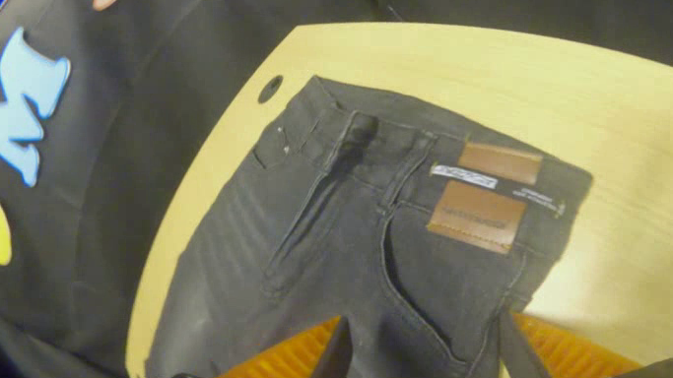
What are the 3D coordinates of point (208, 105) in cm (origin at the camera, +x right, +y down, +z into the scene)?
(-33.8, -24.1, 76.9)

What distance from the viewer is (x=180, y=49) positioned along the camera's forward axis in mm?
653

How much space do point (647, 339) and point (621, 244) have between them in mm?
55

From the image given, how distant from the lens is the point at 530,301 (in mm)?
125

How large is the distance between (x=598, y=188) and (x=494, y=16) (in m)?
0.48

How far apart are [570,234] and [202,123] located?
2.754ft

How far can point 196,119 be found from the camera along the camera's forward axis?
2.538ft

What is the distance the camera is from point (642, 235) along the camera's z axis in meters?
0.10

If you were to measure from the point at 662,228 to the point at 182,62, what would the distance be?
0.87 metres

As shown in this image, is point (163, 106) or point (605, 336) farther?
point (163, 106)

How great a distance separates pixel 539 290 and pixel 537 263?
0.02m

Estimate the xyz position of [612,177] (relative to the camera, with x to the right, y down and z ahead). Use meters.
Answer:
(0.136, -0.010, 0.120)

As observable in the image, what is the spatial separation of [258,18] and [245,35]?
5.8cm

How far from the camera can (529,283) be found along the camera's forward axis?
12.8 centimetres

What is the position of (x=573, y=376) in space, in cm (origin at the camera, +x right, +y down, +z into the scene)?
(6.9, 6.5, 6.3)

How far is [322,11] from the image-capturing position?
2.440ft

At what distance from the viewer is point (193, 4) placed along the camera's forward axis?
59.4 centimetres

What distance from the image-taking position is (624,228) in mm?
107

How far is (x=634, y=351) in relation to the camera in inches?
3.06
